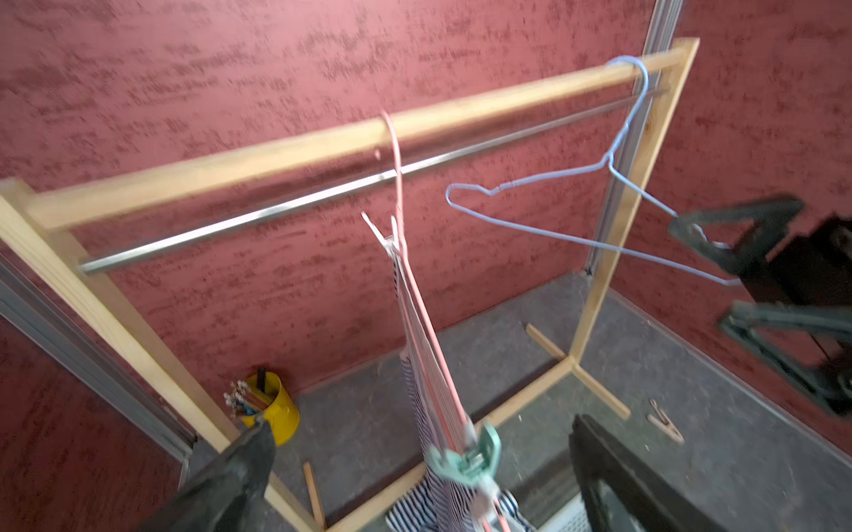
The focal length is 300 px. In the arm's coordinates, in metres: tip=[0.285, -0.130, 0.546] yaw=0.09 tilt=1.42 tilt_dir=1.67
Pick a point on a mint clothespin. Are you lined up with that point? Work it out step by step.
Mint clothespin: pixel (467, 459)
Spot straight below the gripper: below the picture
Error right in the picture ≈ 0.018 m
Error up in the picture ≈ 0.034 m
Picture right, in the arm's axes = (cos(yaw), sin(yaw)) = (cos(0.09), sin(0.09)) = (0.996, 0.090)
Picture up, in the arm's axes = (-sin(yaw), cos(yaw)) = (-0.090, 0.996)
Move = error right · picture right + error up · picture up = 0.018 · (0.996, 0.090) + 0.034 · (-0.090, 0.996) = (0.015, 0.035) m
Target = tip + move = (0.285, -0.130) + (0.015, 0.035) = (0.300, -0.095) m
Length of the move = √(0.015² + 0.035²) = 0.038 m
Lined up (within 0.02 m)? 0.038 ≥ 0.02, so no
